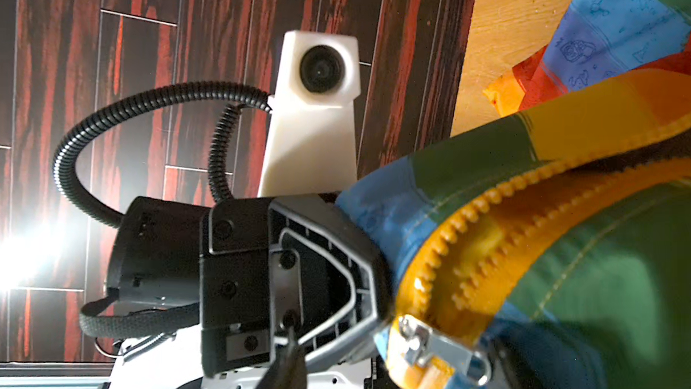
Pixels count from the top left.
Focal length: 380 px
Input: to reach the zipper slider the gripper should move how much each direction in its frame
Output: right by 1.0 cm, up by 0.7 cm, back by 0.1 cm
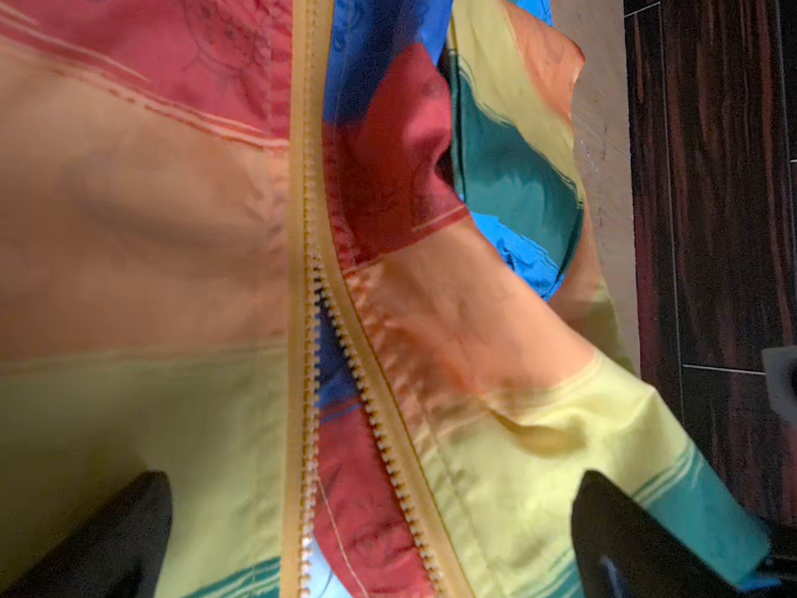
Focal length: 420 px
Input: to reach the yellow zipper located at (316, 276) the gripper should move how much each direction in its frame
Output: left by 1.4 cm, up by 2.5 cm, forward by 5.3 cm
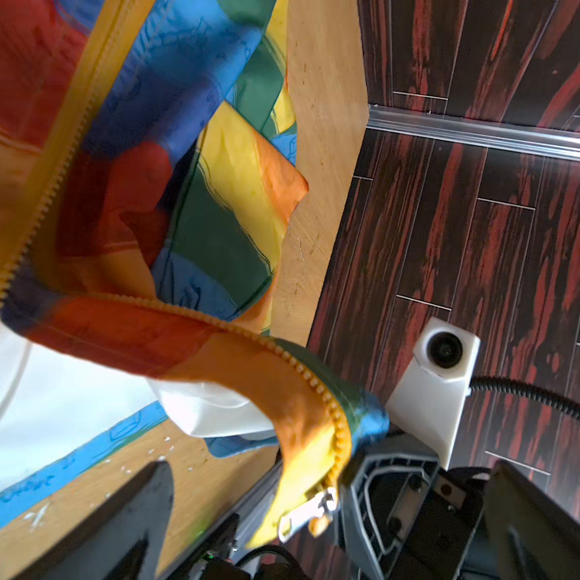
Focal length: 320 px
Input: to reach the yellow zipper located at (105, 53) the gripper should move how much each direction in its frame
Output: left by 9.6 cm, up by 11.3 cm, forward by 11.6 cm
